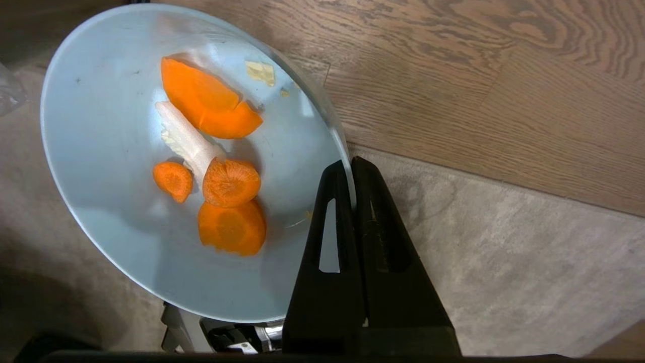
What's the minimum gripper opening that fits around the scraps?
a) 2.3 centimeters b) 3.5 centimeters
a)

Checking: how far is the scraps from the dish?
a) 4.8 centimeters b) 3.4 centimeters
a)

